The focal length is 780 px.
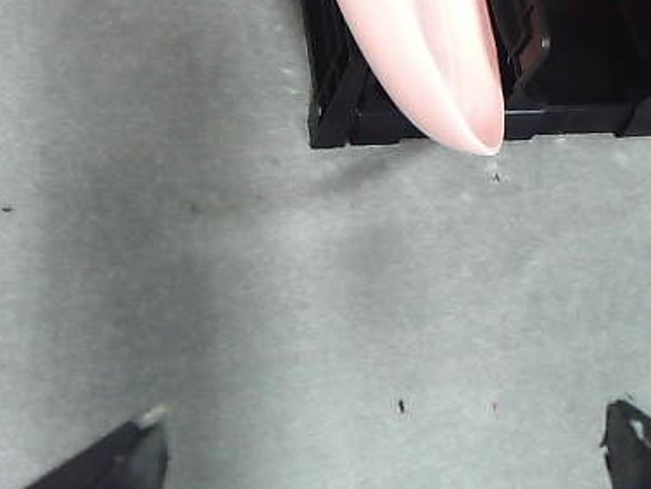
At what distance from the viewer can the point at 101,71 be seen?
357 mm

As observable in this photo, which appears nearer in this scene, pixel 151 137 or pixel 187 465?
pixel 187 465

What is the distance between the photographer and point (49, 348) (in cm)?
31.8

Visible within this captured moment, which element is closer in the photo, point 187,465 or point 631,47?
point 187,465

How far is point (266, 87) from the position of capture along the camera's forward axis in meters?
0.370

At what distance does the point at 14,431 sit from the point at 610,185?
29.2 centimetres

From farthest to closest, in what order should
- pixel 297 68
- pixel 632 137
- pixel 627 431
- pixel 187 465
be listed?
pixel 632 137 > pixel 297 68 > pixel 187 465 > pixel 627 431

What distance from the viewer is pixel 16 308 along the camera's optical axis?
320mm

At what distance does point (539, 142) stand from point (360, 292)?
4.95 inches

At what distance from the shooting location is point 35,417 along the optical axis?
0.309 meters

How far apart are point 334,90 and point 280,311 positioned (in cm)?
9.7

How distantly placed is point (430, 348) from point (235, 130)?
132 millimetres

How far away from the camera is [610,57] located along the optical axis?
39.3cm

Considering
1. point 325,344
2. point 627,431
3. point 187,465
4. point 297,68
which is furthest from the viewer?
point 297,68

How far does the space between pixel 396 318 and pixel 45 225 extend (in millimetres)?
152

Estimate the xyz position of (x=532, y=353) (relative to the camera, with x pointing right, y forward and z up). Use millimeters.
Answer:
(95, 354, -50)

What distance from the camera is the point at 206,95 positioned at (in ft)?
1.191

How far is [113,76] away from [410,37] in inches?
6.50

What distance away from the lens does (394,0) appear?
0.784ft

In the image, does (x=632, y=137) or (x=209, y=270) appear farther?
(x=632, y=137)

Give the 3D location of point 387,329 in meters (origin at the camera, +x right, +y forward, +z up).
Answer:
(0.027, 0.345, -0.037)

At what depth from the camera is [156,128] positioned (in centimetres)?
35.3

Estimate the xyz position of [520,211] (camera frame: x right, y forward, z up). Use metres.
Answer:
(0.095, 0.376, 0.016)
